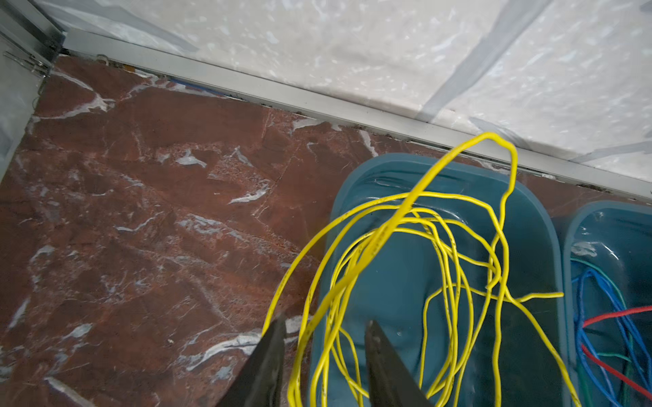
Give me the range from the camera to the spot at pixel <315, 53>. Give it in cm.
20.4 cm or so.
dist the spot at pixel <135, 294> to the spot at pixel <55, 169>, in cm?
My estimate is 11.5 cm.
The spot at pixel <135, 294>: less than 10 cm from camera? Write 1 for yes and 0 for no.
0
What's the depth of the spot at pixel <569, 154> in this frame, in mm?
272 mm, roughly.
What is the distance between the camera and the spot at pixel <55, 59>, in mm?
It's 207 mm away.
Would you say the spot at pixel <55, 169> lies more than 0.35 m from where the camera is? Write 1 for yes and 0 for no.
0
